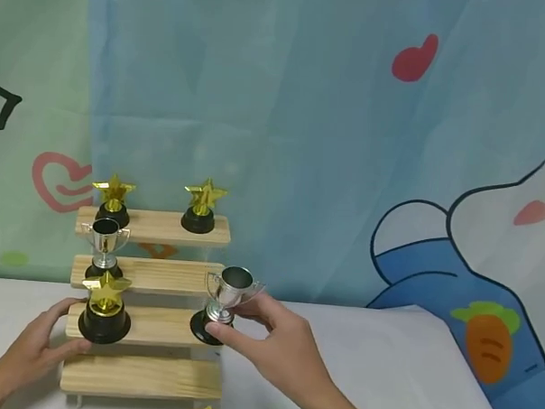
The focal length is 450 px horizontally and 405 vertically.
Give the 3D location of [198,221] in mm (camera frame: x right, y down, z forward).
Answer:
(-94, 24, 583)

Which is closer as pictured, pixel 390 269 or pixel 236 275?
pixel 236 275

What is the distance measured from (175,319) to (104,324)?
0.298 ft

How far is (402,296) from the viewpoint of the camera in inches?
33.13

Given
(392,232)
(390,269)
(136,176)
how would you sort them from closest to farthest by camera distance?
1. (136,176)
2. (390,269)
3. (392,232)

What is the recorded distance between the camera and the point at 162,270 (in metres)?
0.569

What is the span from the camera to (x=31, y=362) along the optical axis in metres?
0.468

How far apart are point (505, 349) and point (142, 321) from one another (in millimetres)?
554

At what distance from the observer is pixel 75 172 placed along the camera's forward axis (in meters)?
0.546

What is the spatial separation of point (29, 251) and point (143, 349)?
0.828 ft

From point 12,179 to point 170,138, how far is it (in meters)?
0.229

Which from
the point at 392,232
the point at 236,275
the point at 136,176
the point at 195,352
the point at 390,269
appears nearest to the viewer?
the point at 236,275

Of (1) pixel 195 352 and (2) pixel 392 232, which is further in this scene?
(2) pixel 392 232

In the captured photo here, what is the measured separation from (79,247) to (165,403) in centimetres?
28.1

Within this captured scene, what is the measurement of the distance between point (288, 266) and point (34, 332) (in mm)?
390

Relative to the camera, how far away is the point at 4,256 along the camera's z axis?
2.036ft

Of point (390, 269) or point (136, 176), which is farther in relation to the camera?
point (390, 269)

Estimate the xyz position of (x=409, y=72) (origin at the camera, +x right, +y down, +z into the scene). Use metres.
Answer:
(0.133, -0.150, 0.536)

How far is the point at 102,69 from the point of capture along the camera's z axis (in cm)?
46.0

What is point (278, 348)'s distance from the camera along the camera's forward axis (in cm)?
41.8

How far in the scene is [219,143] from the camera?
0.542m

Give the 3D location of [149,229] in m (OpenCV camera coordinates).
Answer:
(-0.156, 0.034, 0.564)

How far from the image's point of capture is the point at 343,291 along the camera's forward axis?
31.70 inches
